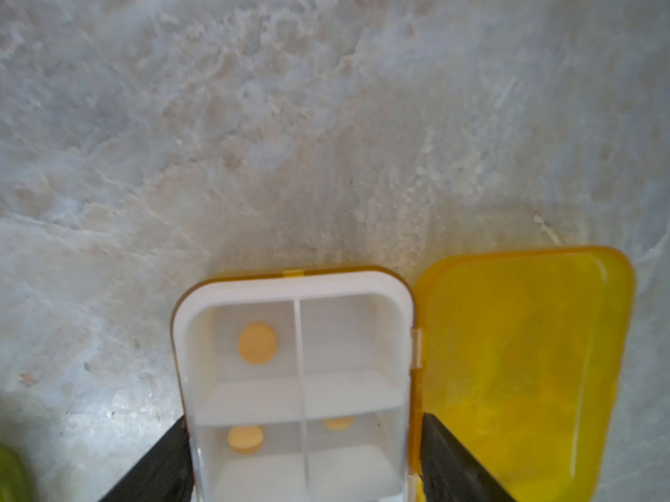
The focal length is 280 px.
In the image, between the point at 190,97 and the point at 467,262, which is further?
the point at 467,262

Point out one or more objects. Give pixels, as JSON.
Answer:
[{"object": "orange-lidded pillbox", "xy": [295, 339]}]

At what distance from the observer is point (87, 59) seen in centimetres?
7.6

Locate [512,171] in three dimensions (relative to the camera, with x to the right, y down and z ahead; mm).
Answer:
(60, -25, 106)

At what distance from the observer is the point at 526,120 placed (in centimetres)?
10.4

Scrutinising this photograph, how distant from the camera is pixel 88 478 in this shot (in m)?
0.091

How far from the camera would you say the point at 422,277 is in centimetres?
10.4

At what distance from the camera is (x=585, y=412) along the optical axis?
0.414 ft

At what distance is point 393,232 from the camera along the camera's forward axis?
0.329 feet

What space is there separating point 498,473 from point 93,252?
6.83 inches

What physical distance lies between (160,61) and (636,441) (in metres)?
0.230

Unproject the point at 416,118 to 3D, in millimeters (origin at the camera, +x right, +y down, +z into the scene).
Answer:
(25, -39, 97)

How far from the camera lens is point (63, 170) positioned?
0.077 m

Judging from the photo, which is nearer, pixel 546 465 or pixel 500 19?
pixel 500 19

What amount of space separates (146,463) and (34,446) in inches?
2.59

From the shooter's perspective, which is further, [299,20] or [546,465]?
[546,465]

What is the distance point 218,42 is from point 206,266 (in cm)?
6.3

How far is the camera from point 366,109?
0.305 feet
